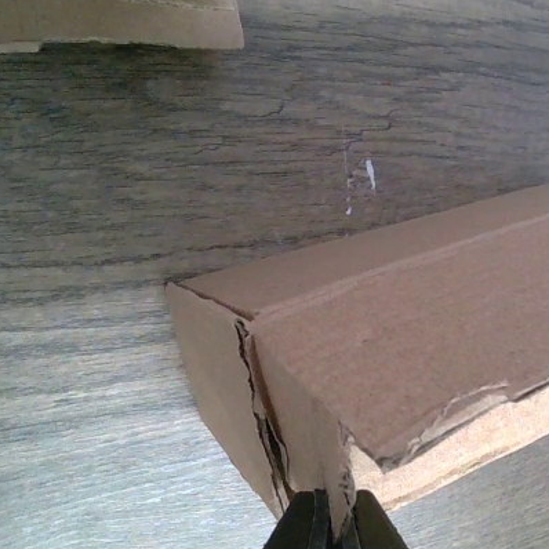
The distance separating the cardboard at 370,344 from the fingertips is 3.2 cm.
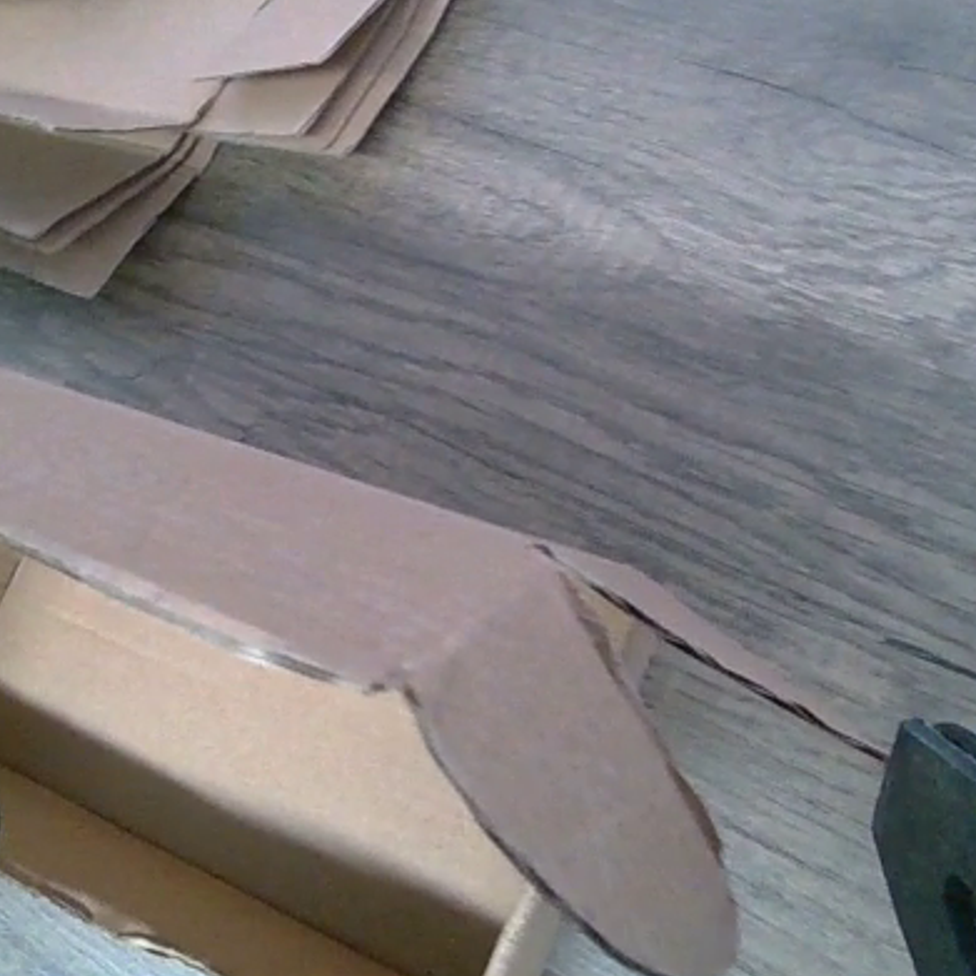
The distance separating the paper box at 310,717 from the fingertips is 16.1 cm.
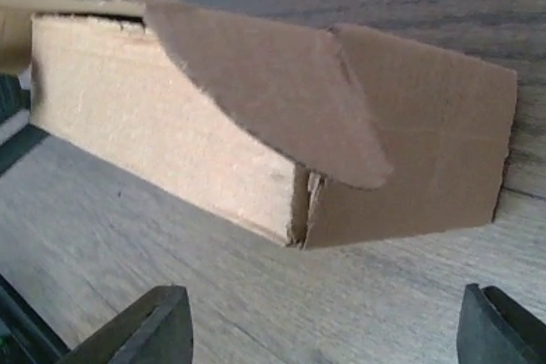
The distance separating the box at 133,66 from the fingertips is 10.6 cm.
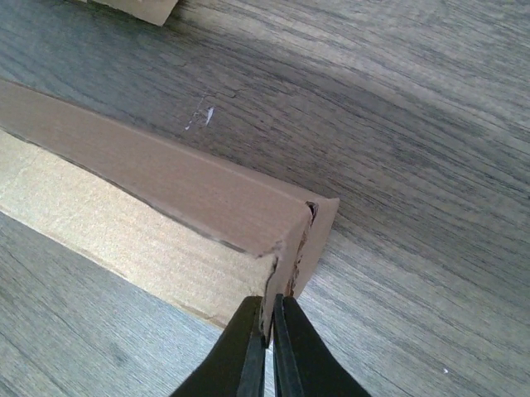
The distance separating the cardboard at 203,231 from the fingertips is 3.3 cm.
